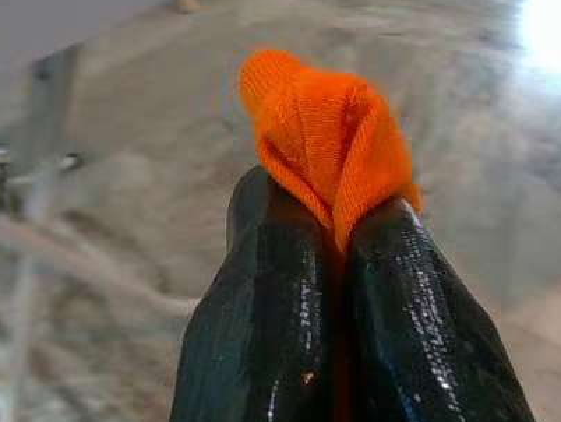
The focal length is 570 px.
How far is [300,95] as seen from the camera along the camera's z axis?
79 millimetres

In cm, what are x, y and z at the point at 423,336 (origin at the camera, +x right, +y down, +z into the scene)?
(1.5, 1.3, 6.0)

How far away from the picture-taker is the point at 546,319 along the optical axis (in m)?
0.952

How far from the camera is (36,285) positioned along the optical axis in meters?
0.638

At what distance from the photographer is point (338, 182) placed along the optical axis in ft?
0.260

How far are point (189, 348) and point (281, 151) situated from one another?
3.0 centimetres

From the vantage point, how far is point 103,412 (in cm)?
85.3

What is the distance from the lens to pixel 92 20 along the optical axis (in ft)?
0.828

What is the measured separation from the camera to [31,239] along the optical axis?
0.550m

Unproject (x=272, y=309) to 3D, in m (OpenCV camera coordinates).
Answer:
(-0.001, 0.010, 0.062)

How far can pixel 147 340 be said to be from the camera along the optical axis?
36.27 inches

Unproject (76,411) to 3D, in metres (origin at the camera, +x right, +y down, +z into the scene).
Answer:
(-0.301, 0.293, 0.854)

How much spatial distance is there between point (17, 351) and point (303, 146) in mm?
690

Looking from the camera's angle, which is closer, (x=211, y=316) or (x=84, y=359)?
(x=211, y=316)

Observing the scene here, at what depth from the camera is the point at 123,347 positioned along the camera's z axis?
35.92 inches

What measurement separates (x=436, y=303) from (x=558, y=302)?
1032mm

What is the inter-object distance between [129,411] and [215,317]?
0.865m

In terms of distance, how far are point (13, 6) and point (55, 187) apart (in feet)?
1.249
